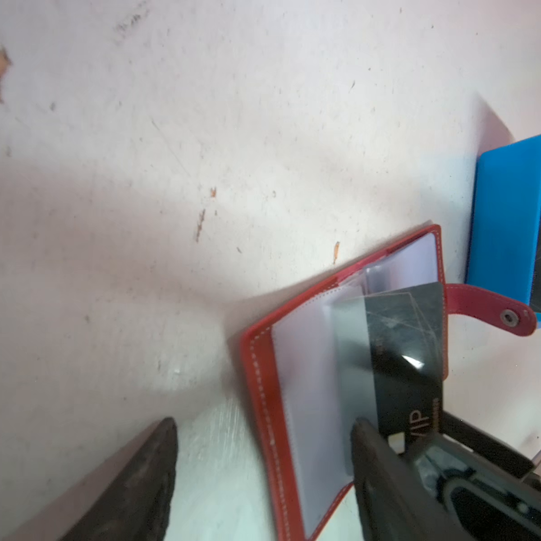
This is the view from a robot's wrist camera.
To get the black credit card located at [405, 337] more centred, should the arm rotate the camera a bit right?
yes
Turned upside down, would this picture show the black credit card located at [405, 337] on the gripper's left?
yes
